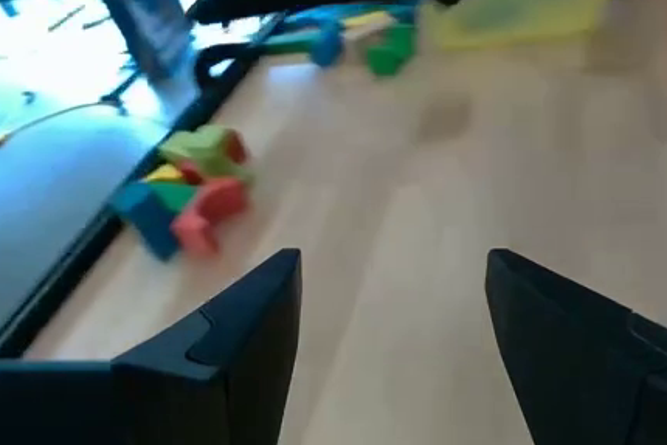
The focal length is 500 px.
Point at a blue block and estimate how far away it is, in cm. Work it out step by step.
Location: (135, 202)
Edges: (123, 188), (177, 248)
Size in pixels = sqrt((177 - 123)**2 + (248 - 188)**2) = 81 px
True size ~ 6.4 cm
Depth = focal length * true size / size in pixels = 500 * 6.4 / 81 = 39.5 cm
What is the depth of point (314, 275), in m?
0.360
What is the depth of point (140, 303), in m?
0.381
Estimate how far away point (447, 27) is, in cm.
53.5
